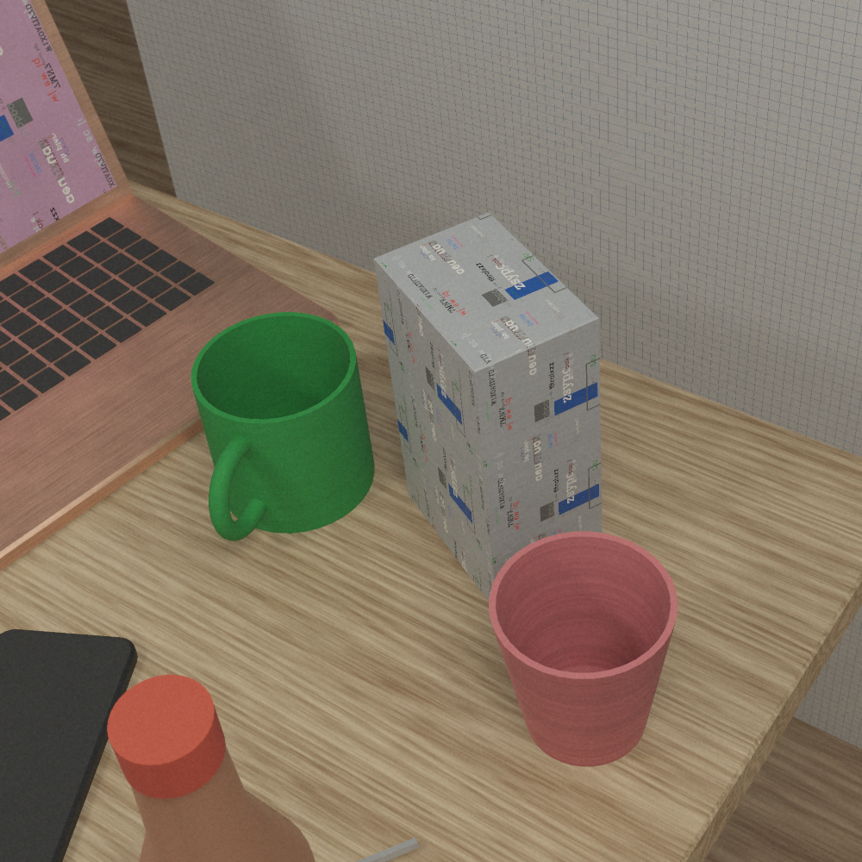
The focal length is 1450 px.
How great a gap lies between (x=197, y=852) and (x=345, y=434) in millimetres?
336

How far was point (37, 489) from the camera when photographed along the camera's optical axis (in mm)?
787

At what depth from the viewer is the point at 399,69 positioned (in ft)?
3.996

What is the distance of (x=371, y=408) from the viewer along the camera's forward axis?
2.714ft

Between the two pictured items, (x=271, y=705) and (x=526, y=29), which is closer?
(x=271, y=705)

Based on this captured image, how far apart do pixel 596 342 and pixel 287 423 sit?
167mm

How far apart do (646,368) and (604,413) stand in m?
0.472

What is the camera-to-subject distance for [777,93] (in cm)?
101.2

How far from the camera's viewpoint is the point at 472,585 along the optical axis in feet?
2.386

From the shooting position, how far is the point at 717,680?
0.673m

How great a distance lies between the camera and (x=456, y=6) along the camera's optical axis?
1.137 metres

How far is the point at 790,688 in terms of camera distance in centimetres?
66.8

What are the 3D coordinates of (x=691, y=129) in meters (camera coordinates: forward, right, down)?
(1.076, 0.193, -0.223)

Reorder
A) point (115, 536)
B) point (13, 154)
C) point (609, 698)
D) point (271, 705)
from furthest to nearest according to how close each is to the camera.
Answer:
1. point (13, 154)
2. point (115, 536)
3. point (271, 705)
4. point (609, 698)

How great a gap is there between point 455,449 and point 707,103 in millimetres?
494

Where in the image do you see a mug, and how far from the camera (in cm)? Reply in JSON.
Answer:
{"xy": [288, 452], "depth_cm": 72.3}

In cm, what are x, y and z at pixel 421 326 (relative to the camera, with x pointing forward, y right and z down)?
(64.2, -0.4, -4.6)

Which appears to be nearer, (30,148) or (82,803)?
(82,803)

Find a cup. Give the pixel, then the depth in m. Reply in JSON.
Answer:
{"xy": [584, 630], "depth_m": 0.668}
